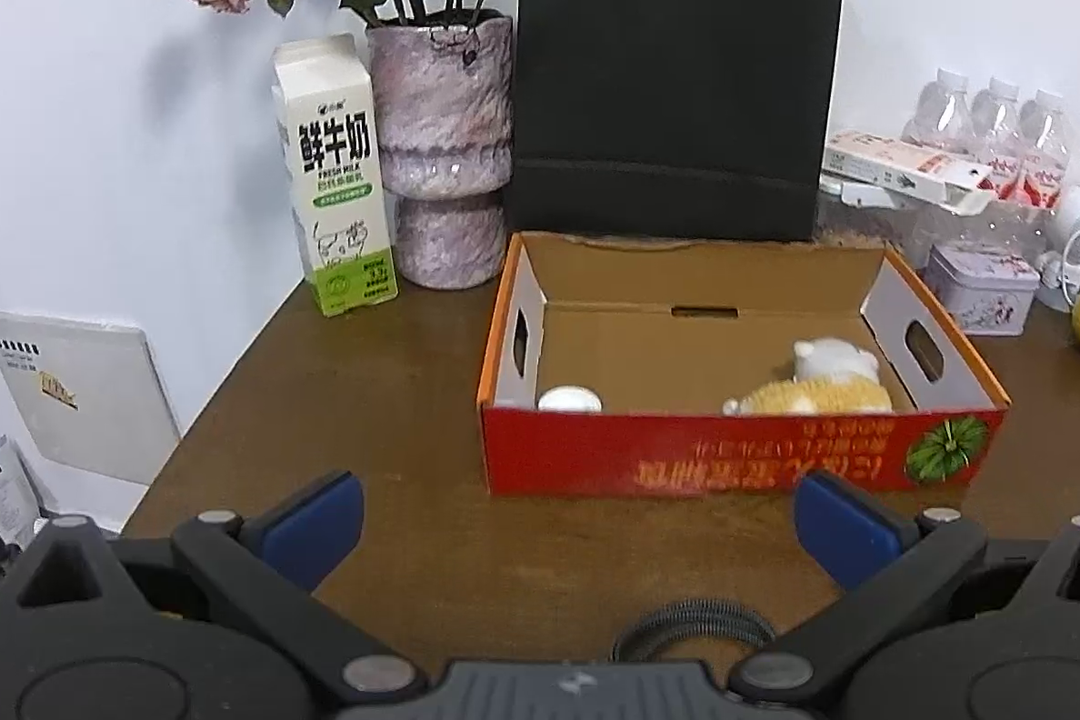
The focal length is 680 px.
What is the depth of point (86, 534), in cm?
7.4
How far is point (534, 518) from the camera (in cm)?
38.3
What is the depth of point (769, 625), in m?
0.297
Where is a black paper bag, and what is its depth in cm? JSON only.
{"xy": [675, 52], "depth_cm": 49.4}
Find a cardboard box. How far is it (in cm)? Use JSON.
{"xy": [671, 331], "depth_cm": 55.8}
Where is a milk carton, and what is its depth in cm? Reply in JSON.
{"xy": [322, 94], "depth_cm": 48.2}
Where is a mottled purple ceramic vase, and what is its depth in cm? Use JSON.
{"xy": [438, 81], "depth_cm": 50.3}
